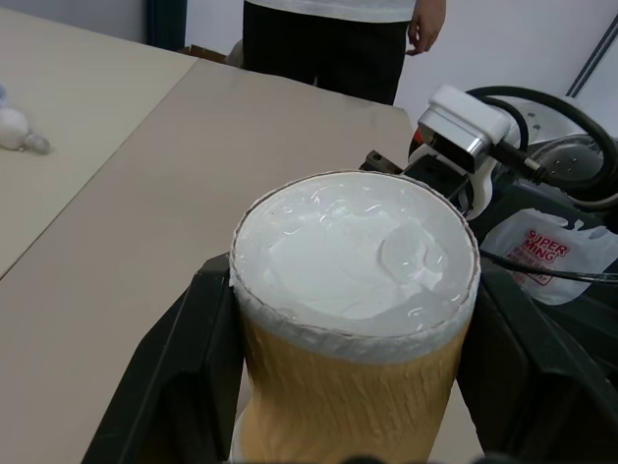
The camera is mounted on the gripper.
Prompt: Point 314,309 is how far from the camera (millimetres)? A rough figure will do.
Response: The camera is 67 millimetres from point 314,309.

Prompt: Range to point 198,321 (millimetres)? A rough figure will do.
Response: About 66 millimetres.

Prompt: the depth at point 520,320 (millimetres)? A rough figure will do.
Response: The camera is 66 millimetres from point 520,320.

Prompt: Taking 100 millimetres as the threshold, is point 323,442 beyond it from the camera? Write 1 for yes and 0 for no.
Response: 0

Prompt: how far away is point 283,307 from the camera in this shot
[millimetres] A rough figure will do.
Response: Roughly 67 millimetres from the viewpoint.

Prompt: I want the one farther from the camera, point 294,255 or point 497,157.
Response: point 497,157

